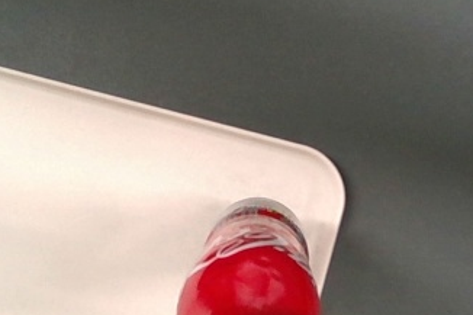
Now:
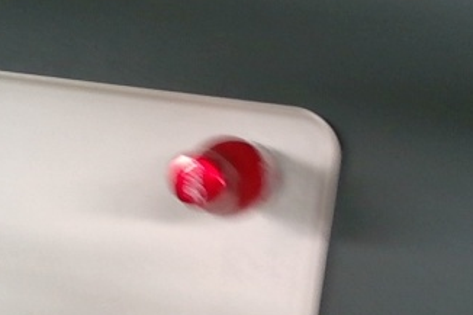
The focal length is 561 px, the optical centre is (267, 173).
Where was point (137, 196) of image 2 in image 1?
[92, 227]
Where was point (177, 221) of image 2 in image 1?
[139, 264]
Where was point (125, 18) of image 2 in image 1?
[103, 4]
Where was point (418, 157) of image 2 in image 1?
[440, 222]
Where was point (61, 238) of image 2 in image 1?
out of view
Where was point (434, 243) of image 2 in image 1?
out of view
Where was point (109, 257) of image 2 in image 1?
[49, 298]
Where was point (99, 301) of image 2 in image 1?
out of view
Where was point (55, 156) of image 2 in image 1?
out of view
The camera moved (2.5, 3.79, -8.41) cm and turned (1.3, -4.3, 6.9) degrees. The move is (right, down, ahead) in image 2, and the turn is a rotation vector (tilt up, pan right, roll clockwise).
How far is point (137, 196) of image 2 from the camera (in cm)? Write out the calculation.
In image 1: (92, 227)
Lens distortion: small
With the camera's turn undone = (92, 227) rotated by (-1.3, 4.3, -6.9) degrees = (145, 256)
Shift in y = 256 - 196 = 60 px
Pixels from centre = 256 - 173 = 83 px
Depth = (focal length · move down - pixels from centre · move ahead) / shift = (561 · 3.79 - 83 · (-8.41)) / 60 = (2126.19 - (-698.03)) / 60 = 2824.22 / 60 = 47.1 cm
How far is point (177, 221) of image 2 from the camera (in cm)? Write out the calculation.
In image 1: (139, 264)
Lens distortion: small
With the camera's turn undone = (139, 264) rotated by (-1.3, 4.3, -6.9) degrees = (195, 288)
Shift in y = 288 - 221 = 67 px
Pixels from centre = 288 - 173 = 115 px
Depth = (focal length · move down - pixels from centre · move ahead) / shift = (561 · 3.79 - 115 · (-8.41)) / 67 = (2126.19 - (-967.15)) / 67 = 3093.34 / 67 = 46.2 cm
